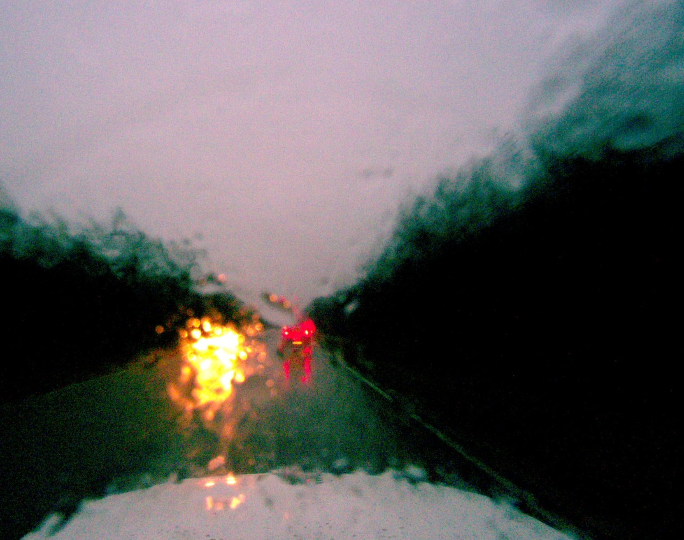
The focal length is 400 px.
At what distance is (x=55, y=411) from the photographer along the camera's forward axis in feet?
20.8

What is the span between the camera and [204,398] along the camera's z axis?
7.61m

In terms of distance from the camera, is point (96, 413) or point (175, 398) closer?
point (96, 413)

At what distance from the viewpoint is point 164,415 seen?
625cm

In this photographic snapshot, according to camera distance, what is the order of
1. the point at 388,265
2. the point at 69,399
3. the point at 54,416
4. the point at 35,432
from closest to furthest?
the point at 35,432, the point at 54,416, the point at 69,399, the point at 388,265

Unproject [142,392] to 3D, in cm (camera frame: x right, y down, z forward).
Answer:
(-465, 278, 848)

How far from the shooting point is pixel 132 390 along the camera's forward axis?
8.49 m

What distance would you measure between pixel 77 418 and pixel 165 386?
3.36 metres

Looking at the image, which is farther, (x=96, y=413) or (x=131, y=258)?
(x=131, y=258)

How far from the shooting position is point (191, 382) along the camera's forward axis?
392 inches

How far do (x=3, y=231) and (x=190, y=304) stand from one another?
26.5 m

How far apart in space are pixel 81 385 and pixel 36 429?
4912 millimetres

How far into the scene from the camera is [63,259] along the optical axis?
1677cm

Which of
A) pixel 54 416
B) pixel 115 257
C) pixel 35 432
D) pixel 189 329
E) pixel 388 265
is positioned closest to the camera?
pixel 35 432

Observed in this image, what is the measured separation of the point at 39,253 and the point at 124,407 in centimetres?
1394

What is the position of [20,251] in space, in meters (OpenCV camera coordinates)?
(-15.55, -0.99, 17.57)

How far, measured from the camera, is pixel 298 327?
22.1m

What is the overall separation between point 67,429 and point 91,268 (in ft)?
57.8

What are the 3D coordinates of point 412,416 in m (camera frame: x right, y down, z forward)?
(1.13, 2.38, 6.51)

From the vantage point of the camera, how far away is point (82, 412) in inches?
245

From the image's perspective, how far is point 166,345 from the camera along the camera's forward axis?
26674mm

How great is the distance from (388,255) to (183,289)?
2140cm
